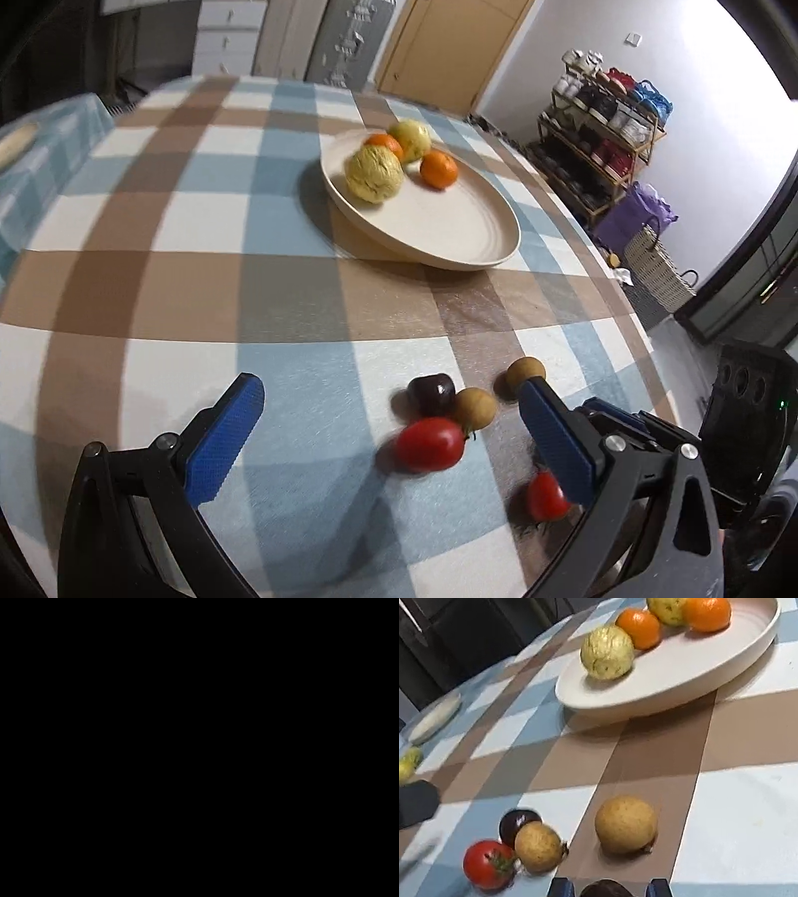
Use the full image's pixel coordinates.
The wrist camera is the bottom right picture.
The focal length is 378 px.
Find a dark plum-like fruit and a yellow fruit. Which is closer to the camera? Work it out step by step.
Dark plum-like fruit: at (518, 825), depth ≈ 21.5 cm
Yellow fruit: at (407, 764), depth ≈ 75.3 cm
Compare the depths: 21.5 < 75.3
Closer to the camera: dark plum-like fruit
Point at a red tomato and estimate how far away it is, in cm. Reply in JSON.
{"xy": [488, 864], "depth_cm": 20.3}
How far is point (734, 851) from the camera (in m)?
0.154
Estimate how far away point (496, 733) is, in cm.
39.6
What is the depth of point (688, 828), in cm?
17.6
